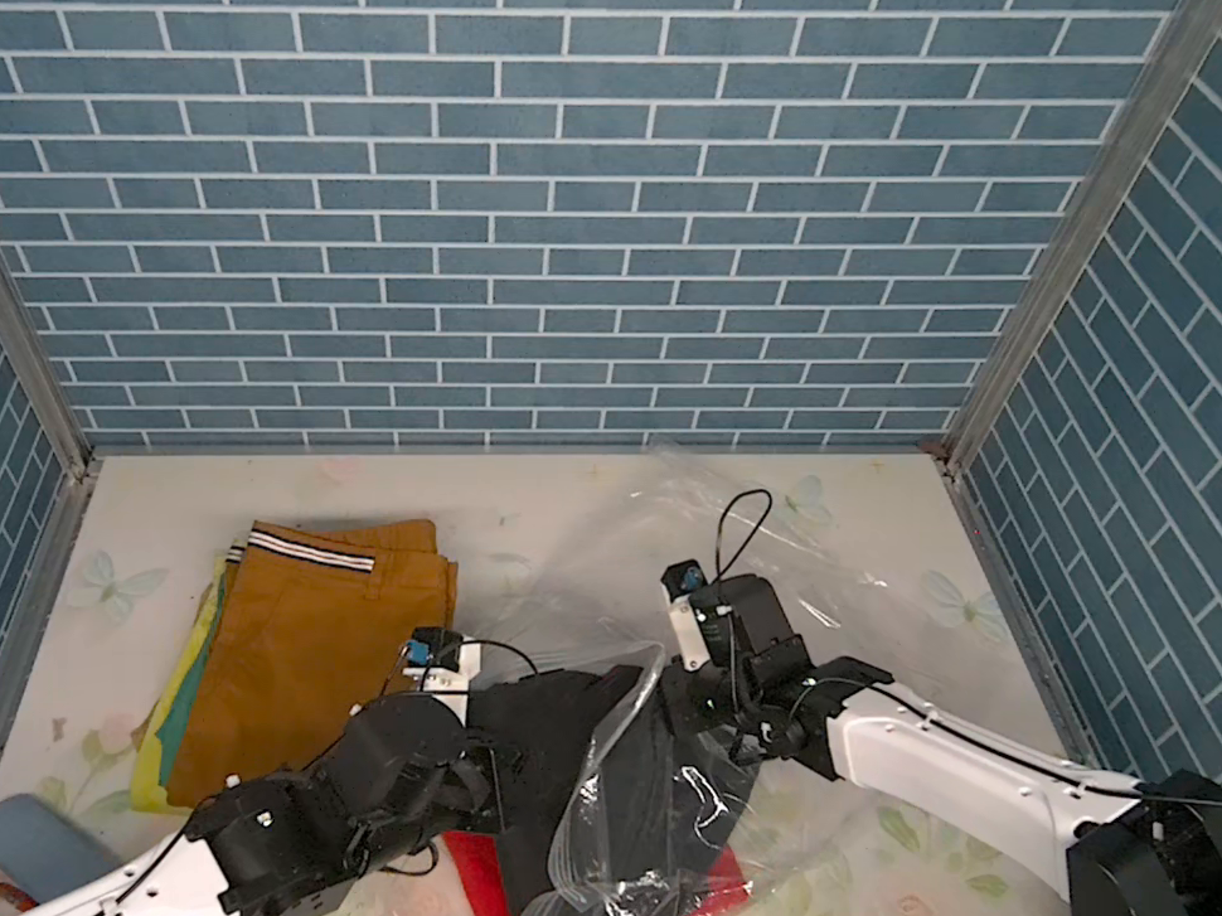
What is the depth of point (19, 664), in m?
1.05
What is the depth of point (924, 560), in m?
1.12
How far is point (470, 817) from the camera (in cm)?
65.7
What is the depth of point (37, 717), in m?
0.99
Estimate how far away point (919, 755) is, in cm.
56.8
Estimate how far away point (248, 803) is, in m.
0.55
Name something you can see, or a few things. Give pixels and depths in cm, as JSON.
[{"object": "dark green garment", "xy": [170, 744], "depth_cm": 87.7}]
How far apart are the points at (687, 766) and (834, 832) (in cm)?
15.8
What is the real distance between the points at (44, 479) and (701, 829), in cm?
91.4
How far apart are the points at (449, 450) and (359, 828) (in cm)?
78.0
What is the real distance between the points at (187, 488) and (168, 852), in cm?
76.3
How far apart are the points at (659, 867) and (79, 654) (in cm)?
66.7
